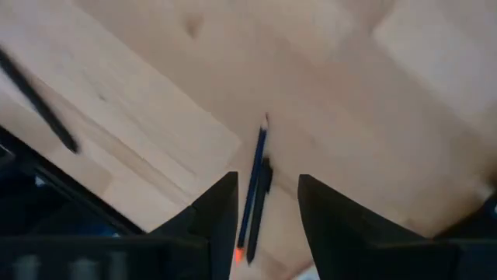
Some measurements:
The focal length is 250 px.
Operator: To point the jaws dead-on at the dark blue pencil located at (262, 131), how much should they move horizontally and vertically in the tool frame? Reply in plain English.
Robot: The alignment correction needed for the dark blue pencil located at (262, 131) in the end effector's frame is 0.3 cm right and 2.5 cm down.
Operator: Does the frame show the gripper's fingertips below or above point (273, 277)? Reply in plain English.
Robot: The gripper's fingertips appear above point (273, 277) in the frame.
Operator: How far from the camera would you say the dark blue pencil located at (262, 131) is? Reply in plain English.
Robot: By my estimate, the dark blue pencil located at (262, 131) is 24.6 cm from the camera.
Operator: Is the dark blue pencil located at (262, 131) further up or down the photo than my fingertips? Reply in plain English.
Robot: In the photo, the dark blue pencil located at (262, 131) appears further up.
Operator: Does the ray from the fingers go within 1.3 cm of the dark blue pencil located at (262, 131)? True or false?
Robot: False
